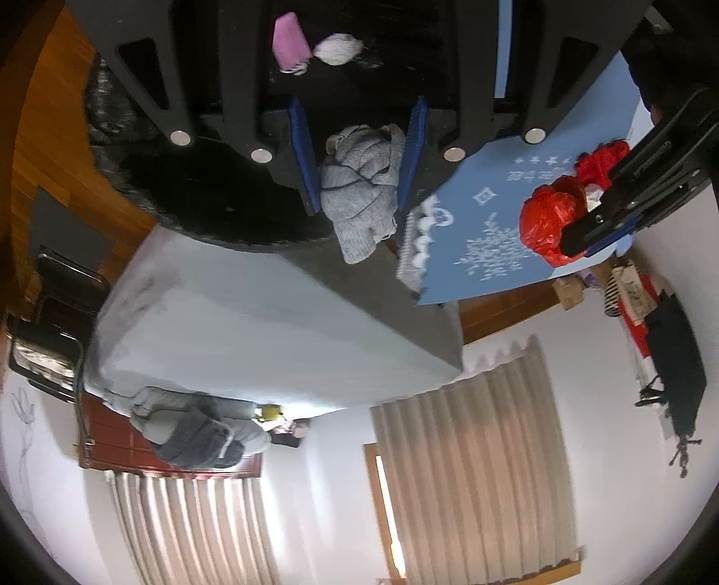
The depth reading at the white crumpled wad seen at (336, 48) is 25 centimeters.
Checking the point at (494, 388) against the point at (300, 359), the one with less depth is the point at (300, 359).
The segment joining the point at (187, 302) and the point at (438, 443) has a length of 215 centimeters.
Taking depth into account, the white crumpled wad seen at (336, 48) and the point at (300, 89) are 7 centimeters apart.
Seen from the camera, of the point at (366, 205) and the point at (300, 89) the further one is the point at (300, 89).
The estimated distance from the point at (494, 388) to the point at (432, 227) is 202 centimeters.
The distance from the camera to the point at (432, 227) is 36 centimeters.
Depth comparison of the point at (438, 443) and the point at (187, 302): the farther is the point at (438, 443).
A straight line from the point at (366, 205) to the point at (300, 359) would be 76 centimeters long.
